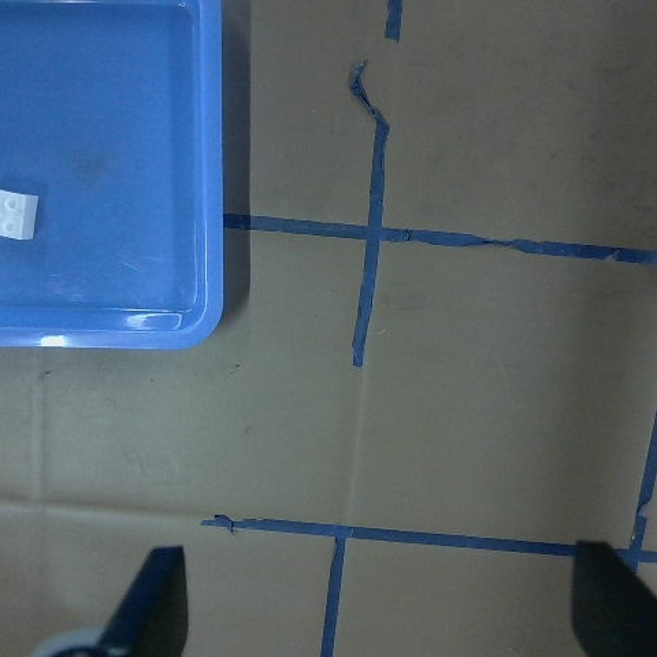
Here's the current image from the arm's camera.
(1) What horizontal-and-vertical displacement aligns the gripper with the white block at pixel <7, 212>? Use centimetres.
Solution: 24.0 centimeters left / 10.7 centimeters up
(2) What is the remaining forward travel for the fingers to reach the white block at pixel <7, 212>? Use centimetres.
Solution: approx. 30.2 centimeters
